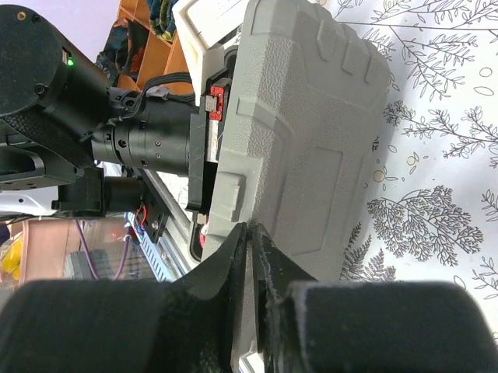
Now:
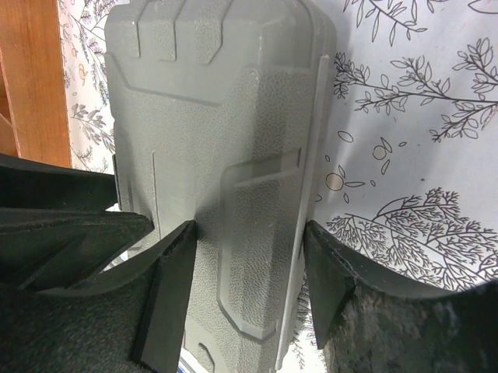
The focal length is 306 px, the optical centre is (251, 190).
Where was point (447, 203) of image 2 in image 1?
[445, 195]
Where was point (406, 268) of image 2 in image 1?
[413, 236]
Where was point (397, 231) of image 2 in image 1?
[412, 211]
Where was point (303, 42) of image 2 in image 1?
[383, 86]
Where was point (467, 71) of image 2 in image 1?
[468, 121]
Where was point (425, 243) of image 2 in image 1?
[427, 220]
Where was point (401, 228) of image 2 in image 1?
[414, 209]
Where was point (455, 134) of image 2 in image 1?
[456, 154]
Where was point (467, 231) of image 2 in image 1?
[454, 213]
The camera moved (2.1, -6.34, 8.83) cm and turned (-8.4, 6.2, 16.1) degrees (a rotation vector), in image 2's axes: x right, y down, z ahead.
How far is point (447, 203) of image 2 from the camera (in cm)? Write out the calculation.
Same point in image 1: (445, 195)
Lens distortion: small
Without the rotation = (445, 195) rotated by (8.4, -6.2, -16.1) degrees = (393, 104)
Shift in y = 104 − 203 = -99 px
Pixels from centre = 104 − 190 = -86 px
Depth = (focal length × move down − pixels from centre × move ahead) / shift = (306 × (-6.34) − (-86) × 8.83) / (-99) = (-1940.04 − (-759.38)) / (-99) = -1180.66 / (-99) = 11.9 cm
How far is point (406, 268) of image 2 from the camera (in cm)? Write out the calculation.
Same point in image 1: (413, 236)
Lens distortion: small
Without the rotation = (413, 236) rotated by (8.4, -6.2, -16.1) degrees = (373, 150)
Shift in y = 150 − 268 = -118 px
Pixels from centre = 150 − 190 = -40 px
Depth = (focal length × move down − pixels from centre × move ahead) / shift = (306 × (-6.34) − (-40) × 8.83) / (-118) = (-1940.04 − (-353.2)) / (-118) = -1586.84 / (-118) = 13.4 cm
